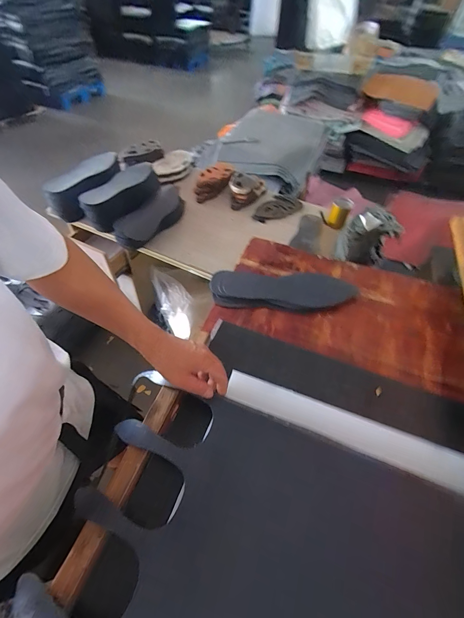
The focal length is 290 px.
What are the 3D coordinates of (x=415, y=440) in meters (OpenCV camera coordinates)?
(0.293, 0.211, 0.463)

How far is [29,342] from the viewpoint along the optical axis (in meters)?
0.334

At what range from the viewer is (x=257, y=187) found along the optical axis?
1.184 meters

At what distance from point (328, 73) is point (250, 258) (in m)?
2.303

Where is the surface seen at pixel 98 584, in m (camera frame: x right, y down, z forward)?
(-0.160, 0.330, 0.347)

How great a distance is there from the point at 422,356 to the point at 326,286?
0.246m

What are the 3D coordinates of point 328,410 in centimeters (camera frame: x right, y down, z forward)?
(16.4, 17.2, 48.9)

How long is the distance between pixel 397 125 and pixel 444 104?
0.924ft

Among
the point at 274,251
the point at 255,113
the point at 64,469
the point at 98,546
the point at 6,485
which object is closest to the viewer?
the point at 6,485

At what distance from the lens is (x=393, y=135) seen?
86.41 inches

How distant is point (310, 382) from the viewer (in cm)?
57.0

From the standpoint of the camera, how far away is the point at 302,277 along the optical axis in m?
0.716

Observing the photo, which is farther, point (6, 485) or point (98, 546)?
point (98, 546)

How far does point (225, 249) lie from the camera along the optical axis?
3.291 ft

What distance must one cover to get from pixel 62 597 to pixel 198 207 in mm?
1108

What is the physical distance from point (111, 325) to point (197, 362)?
139mm

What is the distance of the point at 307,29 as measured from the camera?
712mm

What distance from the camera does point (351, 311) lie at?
0.670 m

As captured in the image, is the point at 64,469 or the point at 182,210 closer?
the point at 64,469

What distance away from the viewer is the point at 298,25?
28.77 inches

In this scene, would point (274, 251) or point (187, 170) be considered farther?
point (187, 170)

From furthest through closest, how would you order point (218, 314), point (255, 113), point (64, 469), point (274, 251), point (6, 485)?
point (255, 113), point (274, 251), point (218, 314), point (64, 469), point (6, 485)

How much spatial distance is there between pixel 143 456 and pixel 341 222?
39.56 inches
